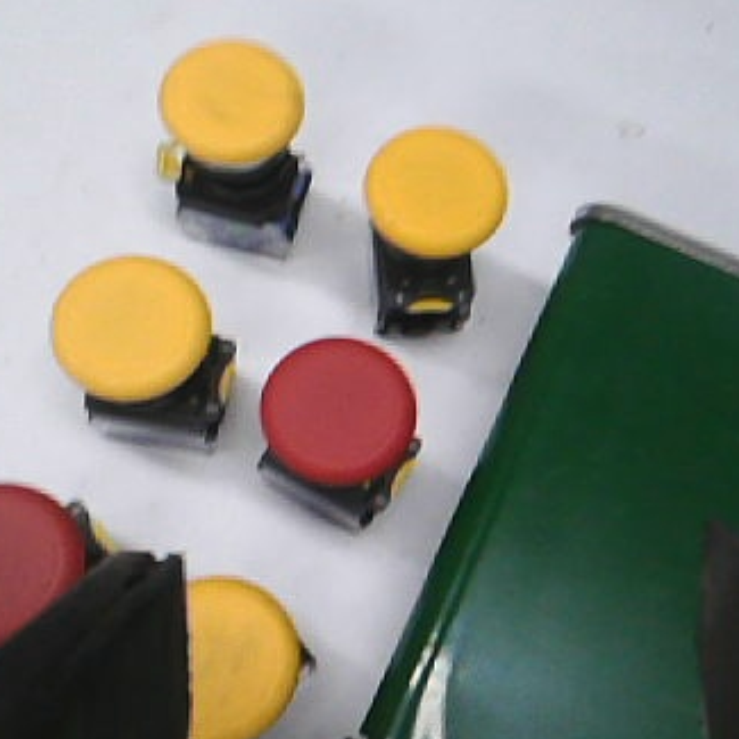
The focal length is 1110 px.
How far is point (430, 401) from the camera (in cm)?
35.1
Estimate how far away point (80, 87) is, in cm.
37.4
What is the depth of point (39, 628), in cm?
9.5
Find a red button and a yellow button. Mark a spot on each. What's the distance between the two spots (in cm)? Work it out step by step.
Red button: pixel (337, 410), depth ≈ 27.0 cm
Yellow button: pixel (130, 321), depth ≈ 27.3 cm
Gap across the image ≈ 5.5 cm
Depth gap = 27.3 - 27.0 = 0.3 cm
Distance = sqrt(gap across the image^2 + depth gap^2) = sqrt(5.5^2 + 0.3^2) = 5.5 cm
